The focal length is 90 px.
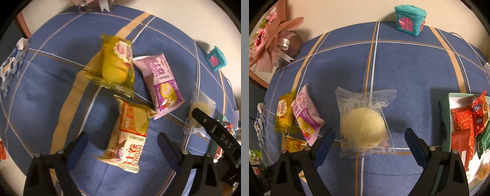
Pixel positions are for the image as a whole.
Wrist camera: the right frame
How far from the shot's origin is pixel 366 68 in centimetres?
17.0

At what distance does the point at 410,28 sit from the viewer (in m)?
0.171

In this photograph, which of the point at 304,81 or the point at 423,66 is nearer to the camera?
the point at 423,66

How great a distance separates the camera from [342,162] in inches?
4.97

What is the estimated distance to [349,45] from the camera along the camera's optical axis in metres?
0.205

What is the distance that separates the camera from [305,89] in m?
0.153

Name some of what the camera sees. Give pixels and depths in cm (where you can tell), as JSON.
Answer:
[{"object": "green-rimmed tray", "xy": [444, 114], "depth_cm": 10.7}, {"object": "pink bouquet", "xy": [268, 40]}, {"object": "teal toy house", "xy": [410, 19]}]

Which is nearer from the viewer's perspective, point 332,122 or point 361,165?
point 361,165

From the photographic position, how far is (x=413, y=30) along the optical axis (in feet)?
0.556

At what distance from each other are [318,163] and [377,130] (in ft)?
0.234

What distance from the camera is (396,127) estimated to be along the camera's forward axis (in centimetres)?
13.0

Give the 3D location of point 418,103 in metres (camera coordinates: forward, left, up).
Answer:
(0.133, -0.079, -0.001)

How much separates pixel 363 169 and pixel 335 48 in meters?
0.286

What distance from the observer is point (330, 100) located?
16.4 centimetres

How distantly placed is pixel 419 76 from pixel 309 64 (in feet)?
0.948

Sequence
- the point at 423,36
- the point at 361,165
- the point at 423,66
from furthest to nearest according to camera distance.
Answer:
1. the point at 423,36
2. the point at 423,66
3. the point at 361,165

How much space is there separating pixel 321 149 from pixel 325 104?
108 millimetres

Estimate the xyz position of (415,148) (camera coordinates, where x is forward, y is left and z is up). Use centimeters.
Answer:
(7.7, -4.7, -4.5)
